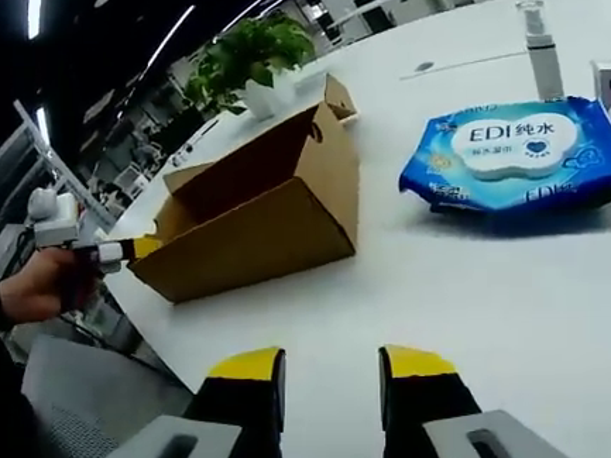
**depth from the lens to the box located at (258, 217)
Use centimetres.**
Roughly 24.3 cm.

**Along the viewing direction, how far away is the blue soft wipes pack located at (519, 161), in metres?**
Roughly 0.164 m.

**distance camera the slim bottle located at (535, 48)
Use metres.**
Roughly 0.162 m.

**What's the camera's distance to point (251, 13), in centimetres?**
Roughly 481.1 cm.

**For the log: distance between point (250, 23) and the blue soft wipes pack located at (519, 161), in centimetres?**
Roughly 70.7 cm.

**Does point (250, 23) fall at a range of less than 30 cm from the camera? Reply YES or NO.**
NO.

